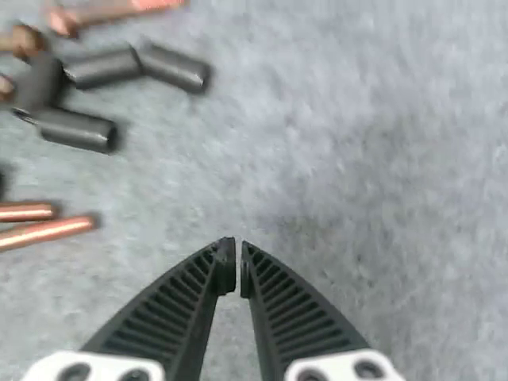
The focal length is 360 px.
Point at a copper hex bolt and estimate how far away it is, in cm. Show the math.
Position in the image: (25, 43)
Edge pixels: (16, 57), (29, 26)
Size in pixels = sqrt((29 - 16)^2 + (57 - 26)^2) = 34 px
Real size: about 1.9 cm
Distance from the camera = focal length * real size / size in pixels = 360 * 1.9 / 34 = 20.1 cm
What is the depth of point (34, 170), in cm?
18.5
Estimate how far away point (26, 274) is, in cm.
17.3
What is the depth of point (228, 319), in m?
0.172
